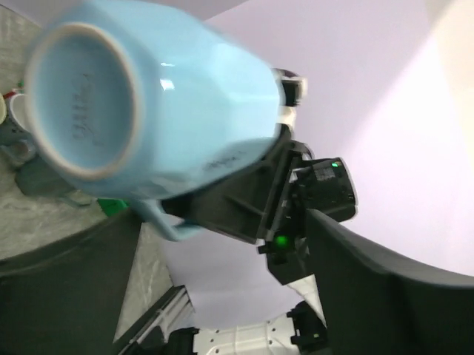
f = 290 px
Is the light blue mug on the left or right of the gripper as seen in the photo? Answer in JSON. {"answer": "left"}
